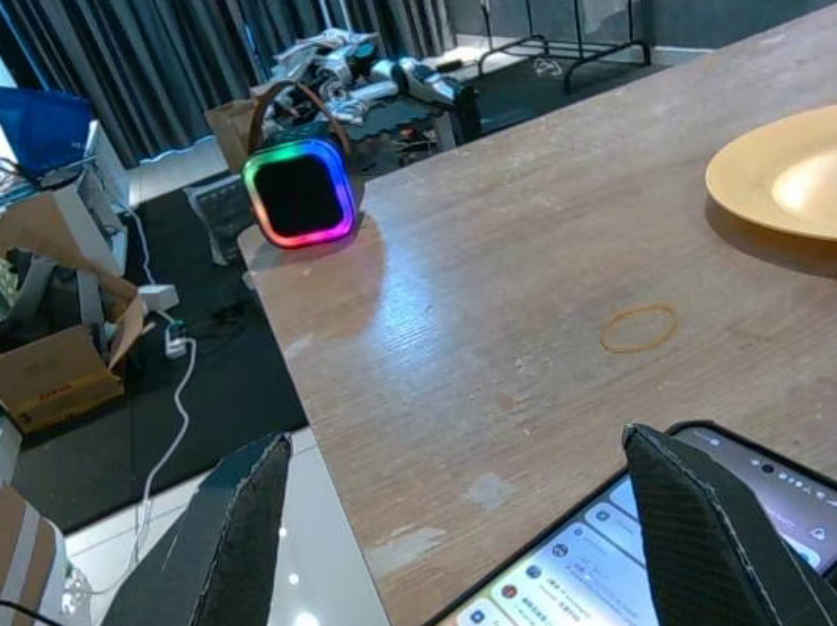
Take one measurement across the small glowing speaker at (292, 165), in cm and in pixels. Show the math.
Physical size: about 8.7 cm
Edges: (243, 181), (348, 149)
Size in pixels = sqrt((348 - 243)^2 + (181 - 149)^2) = 110 px
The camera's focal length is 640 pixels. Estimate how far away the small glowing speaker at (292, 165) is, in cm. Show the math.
Distance = focal length * physical size / size in pixels = 640 * 8.7 / 110 = 50.6 cm
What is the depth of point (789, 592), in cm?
6.9
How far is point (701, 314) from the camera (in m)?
0.320
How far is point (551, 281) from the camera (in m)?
0.388
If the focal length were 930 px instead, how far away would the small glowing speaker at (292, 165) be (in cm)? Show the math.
Distance = focal length * physical size / size in pixels = 930 * 8.7 / 110 = 73.6 cm
